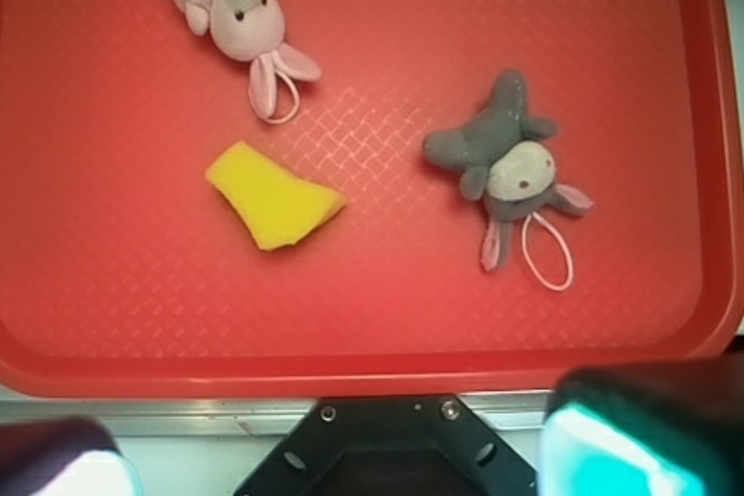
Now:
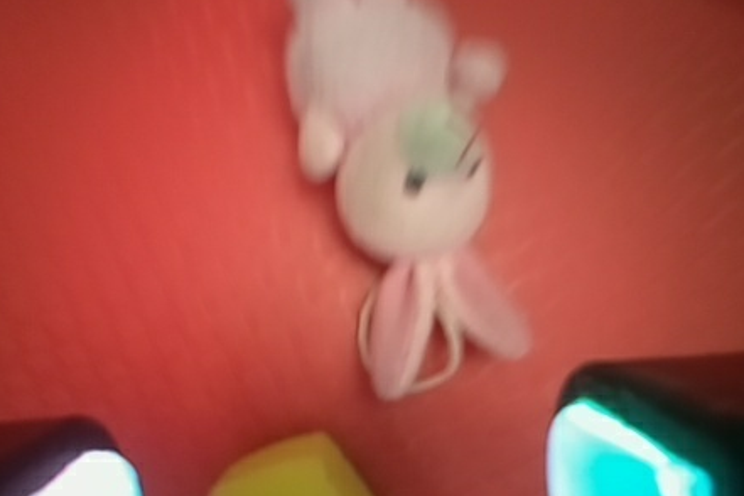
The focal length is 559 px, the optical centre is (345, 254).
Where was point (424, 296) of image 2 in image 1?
[267, 68]
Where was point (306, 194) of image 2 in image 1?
[200, 47]
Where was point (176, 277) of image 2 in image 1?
[154, 111]
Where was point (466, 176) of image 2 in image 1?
[261, 2]
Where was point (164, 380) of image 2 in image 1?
[167, 159]
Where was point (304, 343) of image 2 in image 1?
[226, 118]
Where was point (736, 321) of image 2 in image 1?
[437, 35]
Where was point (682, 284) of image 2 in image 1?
[403, 27]
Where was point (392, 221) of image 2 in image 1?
[238, 36]
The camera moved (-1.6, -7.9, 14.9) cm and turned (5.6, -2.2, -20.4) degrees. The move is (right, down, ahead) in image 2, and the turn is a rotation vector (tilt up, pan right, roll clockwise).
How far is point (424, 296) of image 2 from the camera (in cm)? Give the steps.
Same point in image 1: (267, 68)
Lens distortion: small
With the camera's turn undone = (267, 68) rotated by (-5.6, 2.2, 20.4) degrees = (348, 115)
Shift in y = 115 - 296 = -181 px
Pixels from centre = 115 - 254 = -139 px
Depth = (focal length × move down - pixels from centre × move ahead) / shift = (559 × (-7.9) - (-139) × 14.9) / (-181) = (-4416.1 - (-2071.1)) / (-181) = -2345 / (-181) = 13.0 cm
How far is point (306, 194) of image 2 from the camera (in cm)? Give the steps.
Same point in image 1: (200, 47)
Lens distortion: small
With the camera's turn undone = (200, 47) rotated by (-5.6, 2.2, 20.4) degrees = (295, 75)
Shift in y = 75 - 194 = -119 px
Pixels from centre = 75 - 254 = -179 px
Depth = (focal length × move down - pixels from centre × move ahead) / shift = (559 × (-7.9) - (-179) × 14.9) / (-119) = (-4416.1 - (-2667.1)) / (-119) = -1749 / (-119) = 14.7 cm
